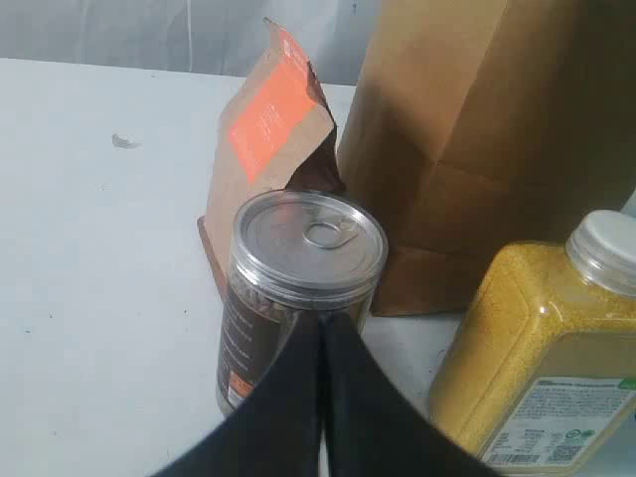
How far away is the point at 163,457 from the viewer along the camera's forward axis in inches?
9.63

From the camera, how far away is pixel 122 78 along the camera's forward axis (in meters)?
0.645

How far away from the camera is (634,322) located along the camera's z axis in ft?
0.669

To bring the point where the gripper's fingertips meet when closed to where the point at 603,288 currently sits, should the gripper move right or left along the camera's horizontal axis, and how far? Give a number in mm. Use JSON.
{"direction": "right", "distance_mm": 120}

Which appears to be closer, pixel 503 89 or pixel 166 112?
pixel 503 89

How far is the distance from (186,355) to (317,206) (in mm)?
129

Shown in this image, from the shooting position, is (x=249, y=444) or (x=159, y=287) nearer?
(x=249, y=444)

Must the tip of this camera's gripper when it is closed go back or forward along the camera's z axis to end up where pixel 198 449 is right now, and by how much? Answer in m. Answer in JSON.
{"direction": "back", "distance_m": 0.055}

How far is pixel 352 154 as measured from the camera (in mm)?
343

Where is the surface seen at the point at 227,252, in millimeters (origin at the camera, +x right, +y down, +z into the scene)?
(-61, 25, 335)

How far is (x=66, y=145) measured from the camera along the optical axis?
48.4 centimetres

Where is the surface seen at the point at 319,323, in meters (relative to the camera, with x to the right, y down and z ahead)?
(0.001, 0.024, 0.108)

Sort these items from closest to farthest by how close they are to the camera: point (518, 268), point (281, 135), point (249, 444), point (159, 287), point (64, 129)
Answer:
point (249, 444) → point (518, 268) → point (281, 135) → point (159, 287) → point (64, 129)

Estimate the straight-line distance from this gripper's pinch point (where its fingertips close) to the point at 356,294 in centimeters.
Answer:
9.3

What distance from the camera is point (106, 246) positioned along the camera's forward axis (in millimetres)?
370

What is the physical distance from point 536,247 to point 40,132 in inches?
18.64

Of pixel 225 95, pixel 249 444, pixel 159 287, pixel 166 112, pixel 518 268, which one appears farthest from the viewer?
pixel 225 95

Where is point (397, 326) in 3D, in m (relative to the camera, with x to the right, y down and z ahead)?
(0.057, 0.078, 0.347)

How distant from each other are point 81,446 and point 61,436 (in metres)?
0.012

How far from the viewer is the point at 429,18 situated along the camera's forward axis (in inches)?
10.05

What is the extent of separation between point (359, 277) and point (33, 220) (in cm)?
29.3

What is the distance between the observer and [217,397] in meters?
0.276

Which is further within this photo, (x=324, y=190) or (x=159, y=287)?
(x=159, y=287)

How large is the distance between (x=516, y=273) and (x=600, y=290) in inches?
1.31

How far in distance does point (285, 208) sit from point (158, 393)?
0.129 meters

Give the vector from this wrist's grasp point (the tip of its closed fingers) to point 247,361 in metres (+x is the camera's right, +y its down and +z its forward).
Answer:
(-0.034, 0.036, 0.111)

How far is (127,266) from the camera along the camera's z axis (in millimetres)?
355
